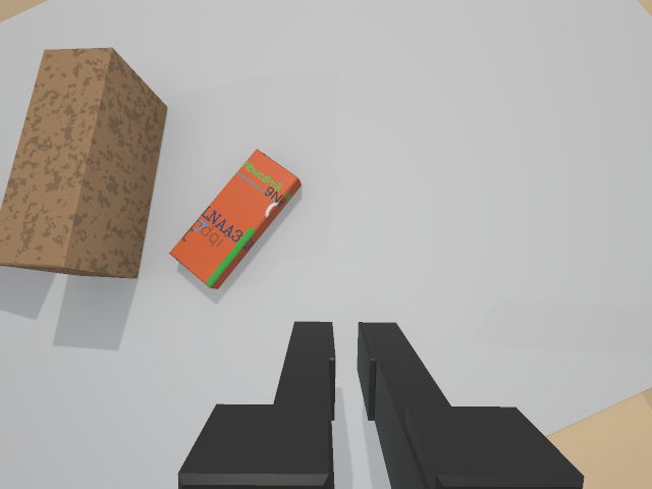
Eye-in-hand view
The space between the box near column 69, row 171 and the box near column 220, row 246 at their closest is 2.3 cm.
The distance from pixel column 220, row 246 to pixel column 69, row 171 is 7.5 cm.
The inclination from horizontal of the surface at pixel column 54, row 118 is 0 deg.
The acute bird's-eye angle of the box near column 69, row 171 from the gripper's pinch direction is 87 deg.
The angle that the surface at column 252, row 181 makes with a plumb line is 90 deg.
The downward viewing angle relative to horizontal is 77 deg.
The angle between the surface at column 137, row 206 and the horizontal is 90 deg.
